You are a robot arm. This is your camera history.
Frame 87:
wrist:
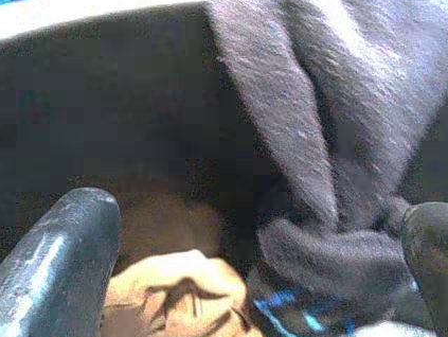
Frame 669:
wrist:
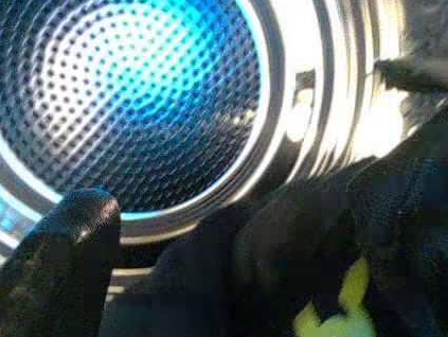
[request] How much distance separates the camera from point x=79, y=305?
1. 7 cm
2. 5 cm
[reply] 1
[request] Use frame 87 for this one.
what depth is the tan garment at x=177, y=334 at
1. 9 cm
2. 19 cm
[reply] 2
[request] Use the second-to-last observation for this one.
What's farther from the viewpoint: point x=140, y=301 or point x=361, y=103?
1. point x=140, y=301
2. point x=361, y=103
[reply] 1
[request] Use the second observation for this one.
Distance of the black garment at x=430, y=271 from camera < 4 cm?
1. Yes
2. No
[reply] 2
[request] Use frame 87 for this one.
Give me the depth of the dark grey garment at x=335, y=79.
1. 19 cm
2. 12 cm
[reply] 2
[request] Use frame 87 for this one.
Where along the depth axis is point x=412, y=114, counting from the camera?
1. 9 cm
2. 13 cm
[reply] 2
